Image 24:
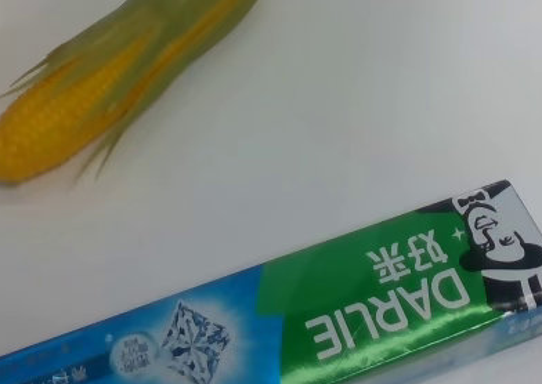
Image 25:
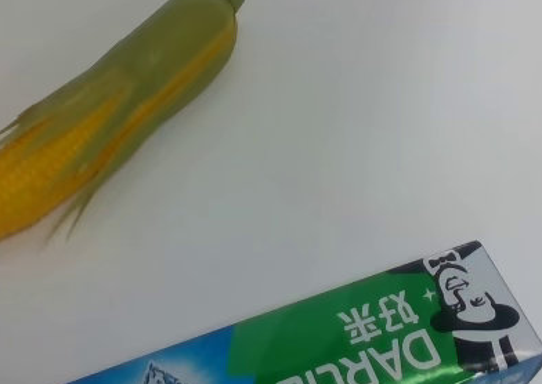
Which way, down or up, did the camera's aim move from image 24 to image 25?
Up
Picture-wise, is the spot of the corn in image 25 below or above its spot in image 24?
Below
